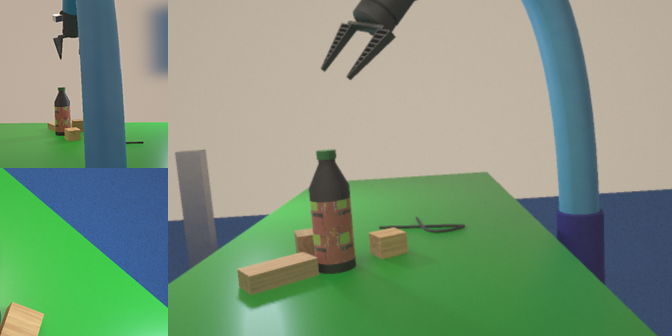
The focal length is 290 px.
the point at column 117, row 249 observed depth = 1.56m.
the block at column 19, row 327 depth from viewpoint = 0.38m.
more remote of the point at column 125, row 246 and the point at column 71, row 248 = The point at column 125, row 246.
Euclidean distance the point at column 117, row 249 to the block at column 19, row 327 = 1.22m.
spatial distance the point at column 71, row 248 to the point at column 125, row 246 = 1.11m.
camera depth of the point at column 90, row 232 = 1.53m.
the point at column 112, row 187 camera depth = 1.71m.
